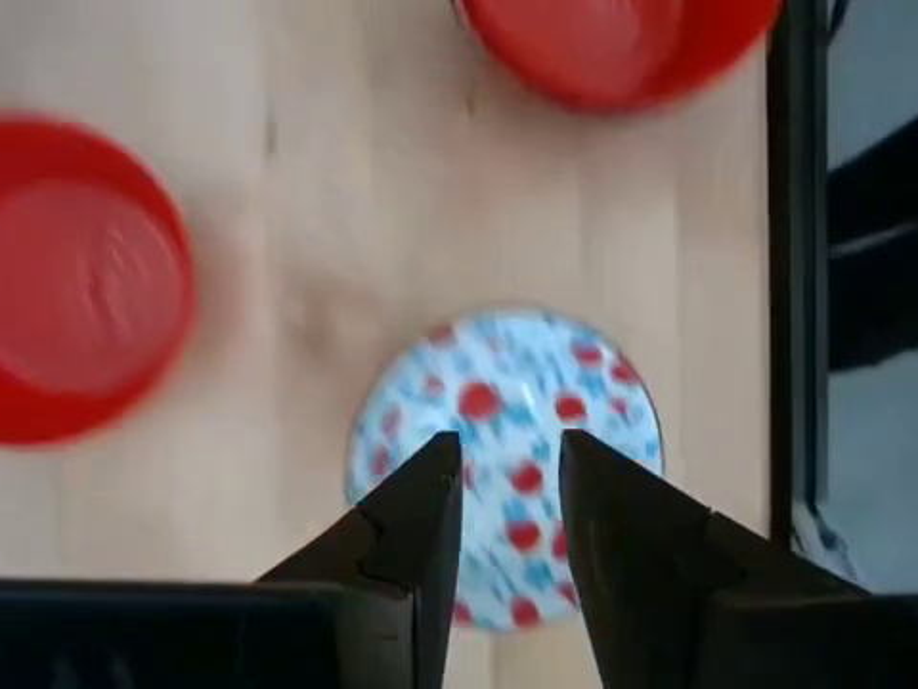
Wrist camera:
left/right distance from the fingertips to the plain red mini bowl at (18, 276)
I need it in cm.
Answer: left 17.8
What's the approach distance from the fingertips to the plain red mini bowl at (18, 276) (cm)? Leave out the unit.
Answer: 14.5
